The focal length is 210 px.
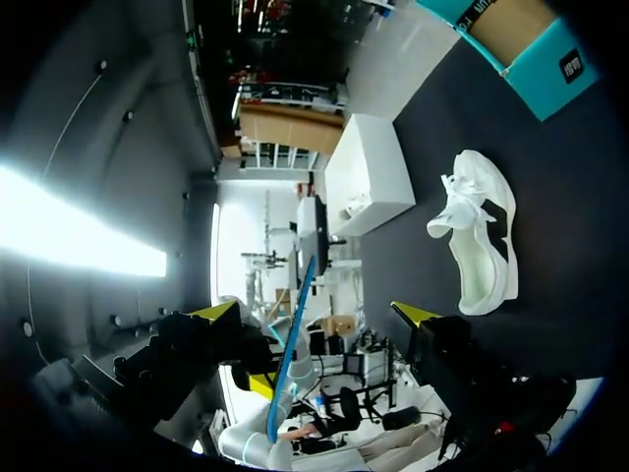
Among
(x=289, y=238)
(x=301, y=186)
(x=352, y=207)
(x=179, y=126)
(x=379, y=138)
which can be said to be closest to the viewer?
(x=379, y=138)

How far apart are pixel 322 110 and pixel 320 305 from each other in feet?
11.467

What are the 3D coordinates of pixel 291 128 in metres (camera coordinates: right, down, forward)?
(-0.409, -1.716, 3.131)

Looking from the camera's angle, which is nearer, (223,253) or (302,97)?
(302,97)

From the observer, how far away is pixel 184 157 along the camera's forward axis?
374.8cm

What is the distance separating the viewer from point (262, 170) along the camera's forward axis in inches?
195.26

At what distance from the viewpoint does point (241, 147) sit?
4362mm

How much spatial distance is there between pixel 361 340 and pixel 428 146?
7.156 feet

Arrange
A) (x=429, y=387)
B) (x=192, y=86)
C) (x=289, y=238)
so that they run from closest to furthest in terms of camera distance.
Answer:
(x=429, y=387) → (x=192, y=86) → (x=289, y=238)

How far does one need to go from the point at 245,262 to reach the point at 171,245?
304.9 cm

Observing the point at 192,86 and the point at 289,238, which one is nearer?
the point at 192,86

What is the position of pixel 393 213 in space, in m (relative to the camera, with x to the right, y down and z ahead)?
(0.232, -0.055, 0.593)

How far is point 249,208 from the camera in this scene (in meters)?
4.730

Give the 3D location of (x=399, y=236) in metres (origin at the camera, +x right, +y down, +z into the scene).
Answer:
(0.255, 0.013, 0.603)

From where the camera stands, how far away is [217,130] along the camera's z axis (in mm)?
4006

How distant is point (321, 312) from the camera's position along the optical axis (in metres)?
3.708

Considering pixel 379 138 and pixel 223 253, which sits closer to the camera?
pixel 379 138

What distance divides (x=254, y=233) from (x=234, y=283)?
122.7 cm

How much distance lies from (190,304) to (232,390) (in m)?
2.221

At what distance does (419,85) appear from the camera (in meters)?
1.280

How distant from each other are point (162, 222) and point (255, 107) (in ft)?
8.809

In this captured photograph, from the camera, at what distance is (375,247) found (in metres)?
0.750

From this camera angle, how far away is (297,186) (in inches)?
210.02
